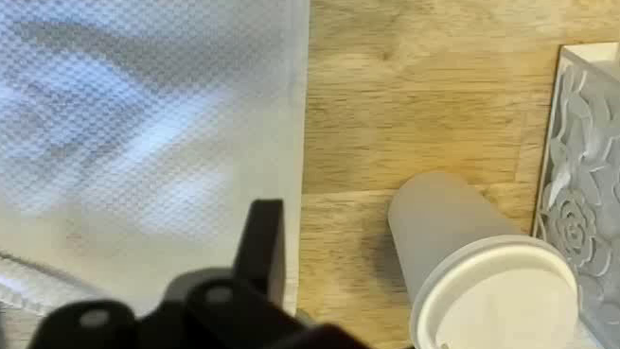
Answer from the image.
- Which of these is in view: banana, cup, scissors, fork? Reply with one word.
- Cup
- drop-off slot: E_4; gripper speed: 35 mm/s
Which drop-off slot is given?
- The drop-off slot is E_4.
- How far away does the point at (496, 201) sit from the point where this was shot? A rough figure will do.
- It's about 47 centimetres away.
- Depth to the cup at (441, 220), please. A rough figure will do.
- Looks like 39 centimetres.
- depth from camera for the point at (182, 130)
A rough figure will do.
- The point at (182, 130) sits about 40 centimetres away.
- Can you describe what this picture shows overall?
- A black gripper reaches in from the bottom edge over a light wooden surface. A white textured sheet or cloth lies on the left, and a pale cup with a lid is on the right. At the right edge there is a whitish object with a raised rose pattern.
